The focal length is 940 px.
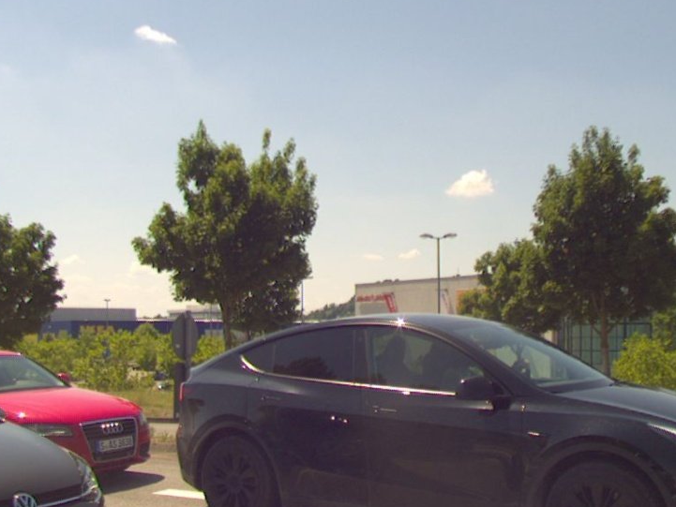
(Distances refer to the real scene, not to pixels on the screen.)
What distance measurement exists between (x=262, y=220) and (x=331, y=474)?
21810 millimetres

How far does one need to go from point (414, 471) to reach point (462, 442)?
0.49 meters

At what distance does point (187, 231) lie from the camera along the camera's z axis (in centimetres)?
2772

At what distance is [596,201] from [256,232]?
10540 millimetres

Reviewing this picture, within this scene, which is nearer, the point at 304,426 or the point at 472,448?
the point at 472,448

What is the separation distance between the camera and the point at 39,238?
129ft

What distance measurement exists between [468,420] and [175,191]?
23.8 m

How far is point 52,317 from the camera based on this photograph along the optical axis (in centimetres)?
3957

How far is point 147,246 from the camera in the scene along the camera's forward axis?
91.3ft

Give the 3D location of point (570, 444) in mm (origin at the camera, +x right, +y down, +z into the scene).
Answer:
(1397, 1123, 5620)

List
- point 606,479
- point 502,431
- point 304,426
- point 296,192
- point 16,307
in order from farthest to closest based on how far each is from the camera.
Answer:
point 16,307 > point 296,192 > point 304,426 > point 502,431 > point 606,479

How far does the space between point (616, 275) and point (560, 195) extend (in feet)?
9.76

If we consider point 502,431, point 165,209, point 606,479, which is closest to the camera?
point 606,479

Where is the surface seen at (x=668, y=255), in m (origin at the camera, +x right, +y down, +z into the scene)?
(10.14, 0.09, 29.32)

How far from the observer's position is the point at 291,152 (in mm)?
30348

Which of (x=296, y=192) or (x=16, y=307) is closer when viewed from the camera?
(x=296, y=192)

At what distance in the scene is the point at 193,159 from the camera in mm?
29602

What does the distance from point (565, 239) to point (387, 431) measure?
24.1 meters

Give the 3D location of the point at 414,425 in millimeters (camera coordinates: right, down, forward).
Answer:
(521, 1146, 6332)

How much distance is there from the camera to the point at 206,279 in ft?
99.6

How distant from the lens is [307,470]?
666 centimetres

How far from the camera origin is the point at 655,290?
2927cm
